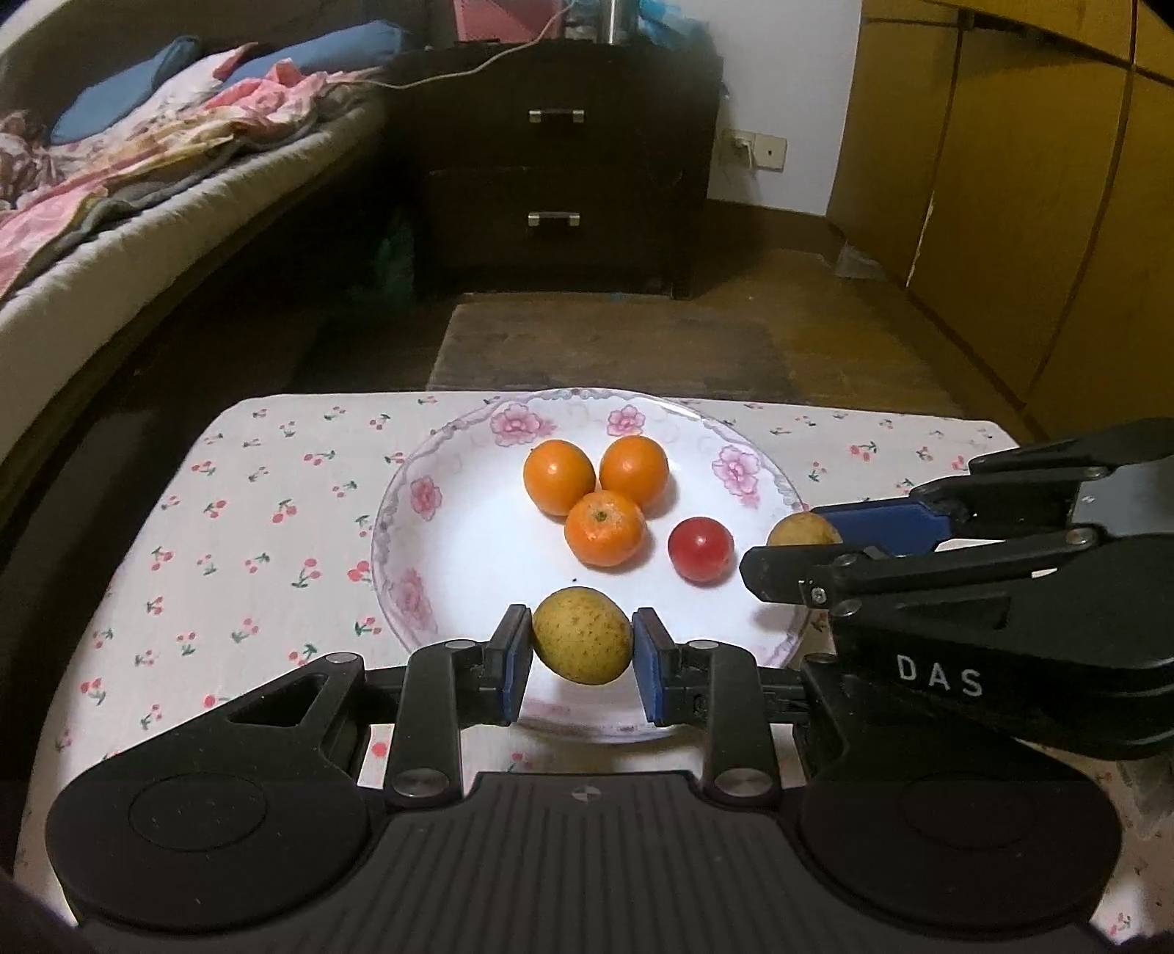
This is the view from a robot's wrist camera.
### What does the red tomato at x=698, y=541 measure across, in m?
I'd say 0.028 m.

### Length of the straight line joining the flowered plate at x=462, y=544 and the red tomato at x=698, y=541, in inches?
Around 4.0 in.

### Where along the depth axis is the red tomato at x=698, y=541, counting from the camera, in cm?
Roughly 22.3 cm.

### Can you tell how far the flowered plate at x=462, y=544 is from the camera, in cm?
The camera is 23.9 cm from the flowered plate at x=462, y=544.

